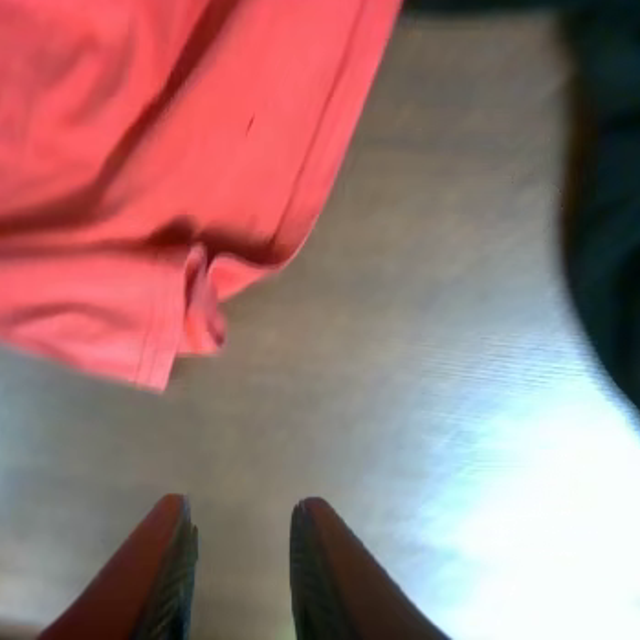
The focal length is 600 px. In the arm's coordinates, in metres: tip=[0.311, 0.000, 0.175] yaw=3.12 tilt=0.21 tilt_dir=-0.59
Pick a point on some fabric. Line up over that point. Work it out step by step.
Fabric: at (15, 162)
Spot straight below the gripper: (316, 259)
Offset right in the image ≈ -0.144 m
Offset up in the image ≈ 0.041 m
Image right, in the arm's axes = (cos(yaw), sin(yaw)) = (cos(3.12), sin(3.12)) = (-1.000, 0.022)
Image up, in the arm's axes = (-sin(yaw), cos(yaw)) = (-0.022, -1.000)
Move = offset right · image right + offset up · image up = -0.144 · (-1.000, 0.022) + 0.041 · (-0.022, -1.000) = (0.143, -0.044) m
Target = tip + move = (0.311, 0.000) + (0.143, -0.044) = (0.454, -0.044) m
Length of the move = √(0.143² + (-0.044)²) = 0.150 m
Lined up to begin with (within 0.02 m)? 0.150 ≥ 0.02, so no
